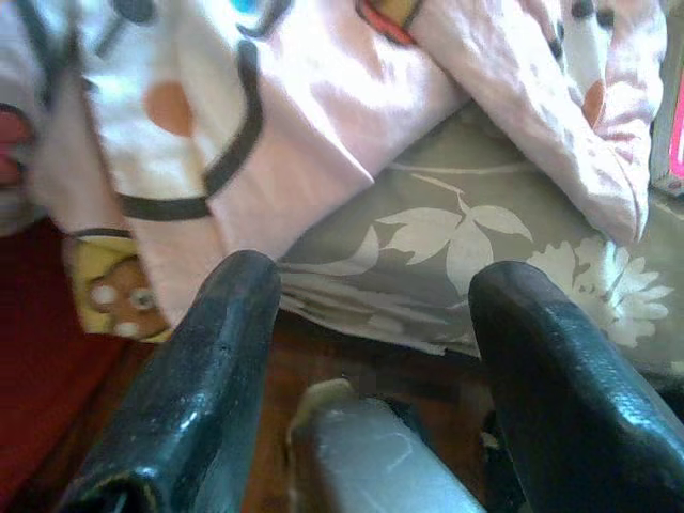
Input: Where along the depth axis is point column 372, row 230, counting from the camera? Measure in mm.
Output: 261 millimeters
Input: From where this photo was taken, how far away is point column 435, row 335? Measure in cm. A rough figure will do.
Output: 41 centimeters
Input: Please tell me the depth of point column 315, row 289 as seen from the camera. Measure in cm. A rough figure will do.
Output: 32 centimeters
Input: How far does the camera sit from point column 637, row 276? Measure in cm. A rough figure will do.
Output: 28 centimeters
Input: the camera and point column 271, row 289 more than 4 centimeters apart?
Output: yes
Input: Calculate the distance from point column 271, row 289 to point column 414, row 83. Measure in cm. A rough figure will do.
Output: 16 centimeters
